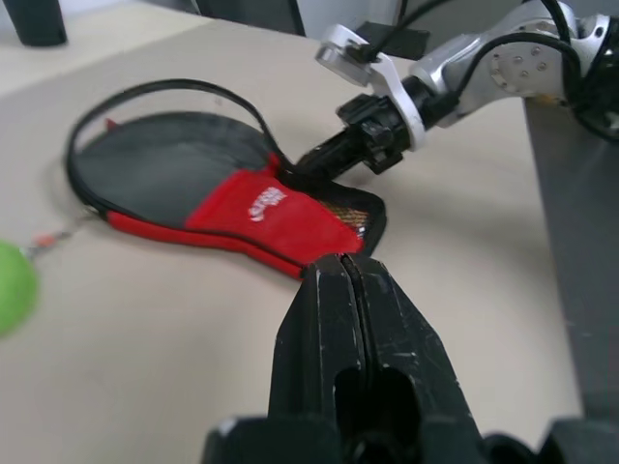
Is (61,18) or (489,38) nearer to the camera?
(489,38)

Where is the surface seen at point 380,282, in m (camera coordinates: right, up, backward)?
(0.014, -0.010, -0.077)

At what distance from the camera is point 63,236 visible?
0.28 m

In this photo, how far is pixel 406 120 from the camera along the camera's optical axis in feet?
0.98

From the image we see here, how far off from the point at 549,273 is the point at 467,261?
2.60 inches

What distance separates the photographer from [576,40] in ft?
0.83

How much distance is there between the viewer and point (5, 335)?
217 millimetres

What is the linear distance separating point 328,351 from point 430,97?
295 mm

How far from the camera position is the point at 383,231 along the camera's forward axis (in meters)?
0.31

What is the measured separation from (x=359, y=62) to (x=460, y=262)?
0.17 metres

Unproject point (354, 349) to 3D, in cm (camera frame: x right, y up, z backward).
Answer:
(0.7, -1.9, -6.2)

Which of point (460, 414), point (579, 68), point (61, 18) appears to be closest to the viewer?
point (460, 414)

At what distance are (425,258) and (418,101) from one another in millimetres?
127

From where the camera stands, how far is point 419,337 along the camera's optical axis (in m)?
0.07

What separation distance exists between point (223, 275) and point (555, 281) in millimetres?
251

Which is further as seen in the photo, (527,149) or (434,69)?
(527,149)

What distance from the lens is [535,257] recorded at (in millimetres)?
310

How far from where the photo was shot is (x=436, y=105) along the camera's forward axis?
31.0cm

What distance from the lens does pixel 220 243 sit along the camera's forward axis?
0.915 ft

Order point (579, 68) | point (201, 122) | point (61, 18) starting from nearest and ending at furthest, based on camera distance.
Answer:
1. point (579, 68)
2. point (201, 122)
3. point (61, 18)

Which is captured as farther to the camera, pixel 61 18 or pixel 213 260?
pixel 61 18

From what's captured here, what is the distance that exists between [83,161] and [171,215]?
0.11 m

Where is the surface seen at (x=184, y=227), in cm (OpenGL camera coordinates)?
(-9.5, 0.4, -28.6)
